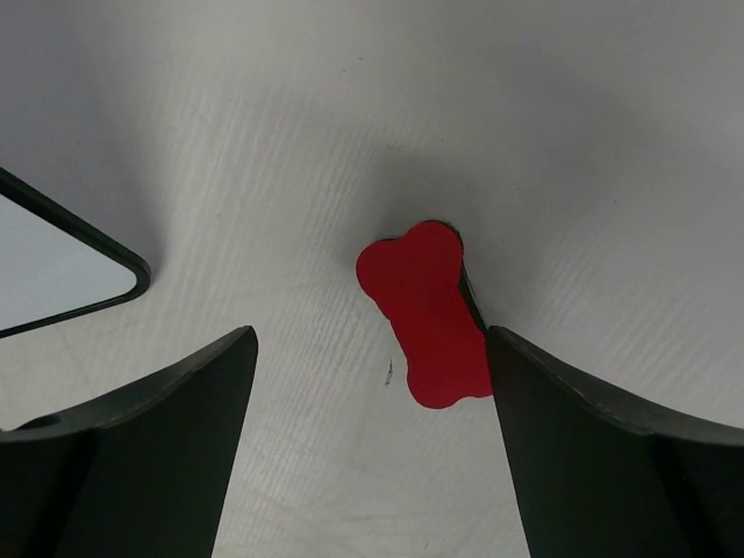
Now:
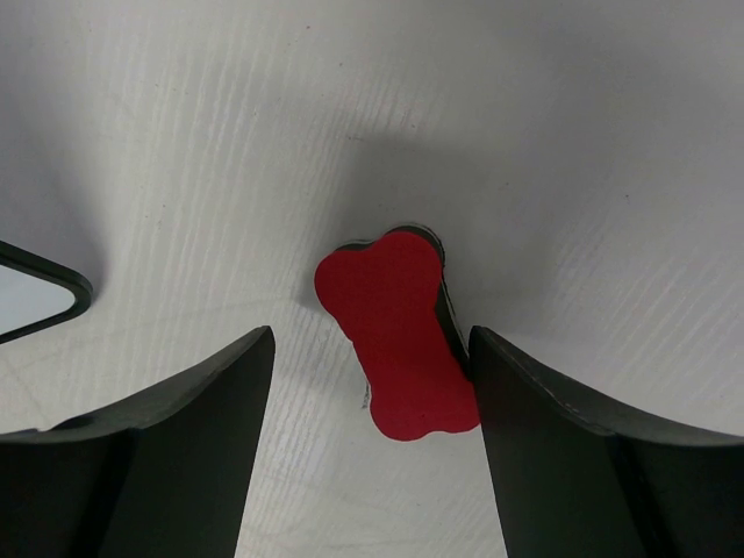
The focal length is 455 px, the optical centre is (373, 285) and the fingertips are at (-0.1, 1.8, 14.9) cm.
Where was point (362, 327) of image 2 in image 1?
[396, 306]
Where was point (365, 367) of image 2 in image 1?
[401, 341]
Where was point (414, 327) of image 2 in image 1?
[439, 303]
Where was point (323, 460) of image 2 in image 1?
[346, 434]
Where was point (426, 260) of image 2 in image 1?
[449, 247]
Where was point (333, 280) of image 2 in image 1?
[371, 266]
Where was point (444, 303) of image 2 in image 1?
[465, 285]
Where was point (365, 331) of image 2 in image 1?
[400, 309]
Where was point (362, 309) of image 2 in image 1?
[396, 288]
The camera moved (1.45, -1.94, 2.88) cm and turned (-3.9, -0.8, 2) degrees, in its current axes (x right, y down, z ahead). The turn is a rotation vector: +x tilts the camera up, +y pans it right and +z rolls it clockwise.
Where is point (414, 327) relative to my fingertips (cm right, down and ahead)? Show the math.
Match in image 1: (439, 303)
Lens distortion: small
Corrected for the turn = (439, 303) rotated by (3.9, 0.8, -2) degrees = (446, 270)
Parallax in y = 270 - 327 = -57 px
Pixels from centre = 270 - 285 = -15 px
Depth = (focal length * move down - pixels from centre * move ahead) / parallax = (455 * (-1.94) - (-15) * 2.88) / (-57) = (-882.7 - (-43.2)) / (-57) = -839.5 / (-57) = 14.7 cm
Right of the camera = (x - centre x) * depth / focal length = (414 - 373) * 14.7 / 455 = 1.3 cm
Down from the camera = (y - centre y) * depth / focal length = (327 - 285) * 14.7 / 455 = 1.4 cm
From the fingertips = (right, down, depth) - fingertips = (1.3, 1.4, 14.7) - (-0.1, 1.8, 14.9) = (1.4, -0.4, -0.2) cm
Between the fingers? yes
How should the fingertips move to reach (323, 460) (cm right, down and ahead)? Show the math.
Match in image 1: (346, 434)
Lens distortion: small
Corrected for the turn = (346, 434) rotated by (3.9, 0.8, -2) degrees = (357, 401)
Parallax in y = 401 - 460 = -59 px
Pixels from centre = 401 - 285 = 116 px
Depth = (focal length * move down - pixels from centre * move ahead) / parallax = (455 * (-1.94) - 116 * 2.88) / (-59) = (-882.7 - 334.08) / (-59) = -1216.78 / (-59) = 20.6 cm
Right of the camera = (x - centre x) * depth / focal length = (323 - 373) * 20.6 / 455 = -2.3 cm
Down from the camera = (y - centre y) * depth / focal length = (460 - 285) * 20.6 / 455 = 7.9 cm
From the fingertips = (right, down, depth) - fingertips = (-2.3, 7.9, 20.6) - (-0.1, 1.8, 14.9) = (-2.2, 6.1, 5.7) cm
Between the fingers? no
